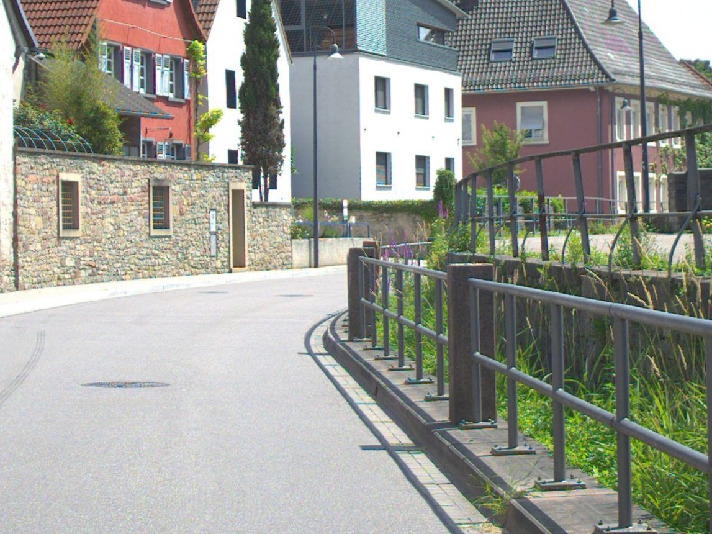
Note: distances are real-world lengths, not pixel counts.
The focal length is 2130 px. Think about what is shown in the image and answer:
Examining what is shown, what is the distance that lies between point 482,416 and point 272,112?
46.4 metres

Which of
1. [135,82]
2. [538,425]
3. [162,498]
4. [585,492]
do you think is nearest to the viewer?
[585,492]

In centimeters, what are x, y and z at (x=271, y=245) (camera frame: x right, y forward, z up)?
(-232, 5858, 58)

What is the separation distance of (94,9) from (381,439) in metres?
41.0

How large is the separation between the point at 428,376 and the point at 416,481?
6684 millimetres

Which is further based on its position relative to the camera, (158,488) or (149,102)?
(149,102)

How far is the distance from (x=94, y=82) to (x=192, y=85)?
36.7ft

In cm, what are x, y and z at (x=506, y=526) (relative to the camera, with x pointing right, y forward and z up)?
(78, 1104, -133)

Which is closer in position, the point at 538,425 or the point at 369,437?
the point at 538,425

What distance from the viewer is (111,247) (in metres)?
48.4

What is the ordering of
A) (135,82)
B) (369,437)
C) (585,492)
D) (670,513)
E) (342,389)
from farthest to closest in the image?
(135,82)
(342,389)
(369,437)
(585,492)
(670,513)

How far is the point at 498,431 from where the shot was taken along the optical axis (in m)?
14.4

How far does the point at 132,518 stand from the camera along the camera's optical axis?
11034 millimetres

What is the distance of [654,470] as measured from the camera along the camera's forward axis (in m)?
10.3

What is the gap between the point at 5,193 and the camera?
42.7 metres

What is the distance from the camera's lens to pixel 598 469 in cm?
1195

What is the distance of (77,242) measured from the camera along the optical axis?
46326 millimetres

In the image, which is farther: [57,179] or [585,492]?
[57,179]

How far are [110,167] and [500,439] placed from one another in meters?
35.1

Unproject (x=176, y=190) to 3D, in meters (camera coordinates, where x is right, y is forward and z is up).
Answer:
(-4.49, 53.07, 1.90)

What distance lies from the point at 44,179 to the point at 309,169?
2636 cm

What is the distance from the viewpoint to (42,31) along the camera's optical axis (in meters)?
51.2

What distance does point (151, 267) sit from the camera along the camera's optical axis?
166ft
